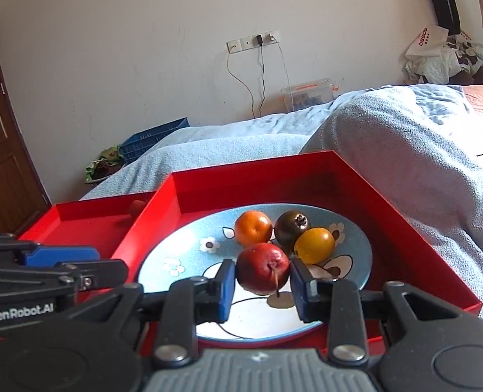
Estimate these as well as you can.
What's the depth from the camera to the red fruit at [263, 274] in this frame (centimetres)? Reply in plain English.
Close to 13.2 centimeters.
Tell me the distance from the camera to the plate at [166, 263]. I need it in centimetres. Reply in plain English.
Around 28.9 centimeters.
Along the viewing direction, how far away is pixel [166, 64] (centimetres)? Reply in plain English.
193.0 centimeters from the camera.
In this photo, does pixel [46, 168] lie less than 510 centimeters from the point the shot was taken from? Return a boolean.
true
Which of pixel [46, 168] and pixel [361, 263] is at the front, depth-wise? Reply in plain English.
Pixel [361, 263] is nearer the lens.
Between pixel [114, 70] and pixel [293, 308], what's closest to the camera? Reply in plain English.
Pixel [293, 308], I think.
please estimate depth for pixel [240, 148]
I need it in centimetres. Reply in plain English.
Approximately 59.7 centimeters.
